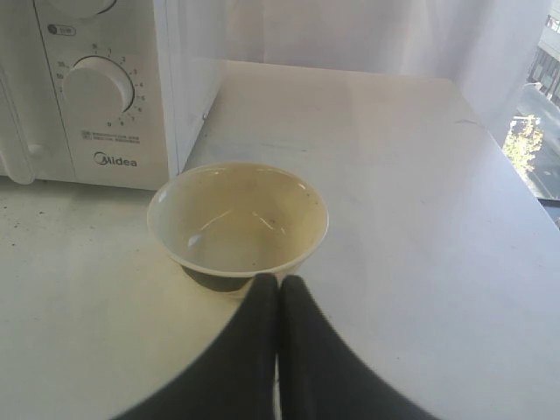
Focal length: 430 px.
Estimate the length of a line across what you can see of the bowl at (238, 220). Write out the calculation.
Real size ≈ 12.2 cm
Opposite edges: (160, 241), (324, 204)
Size in pixels = √((324 − 160)² + (241 − 204)²) = 168 px
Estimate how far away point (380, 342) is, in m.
0.30
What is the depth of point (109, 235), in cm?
36.1
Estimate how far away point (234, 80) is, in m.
0.64
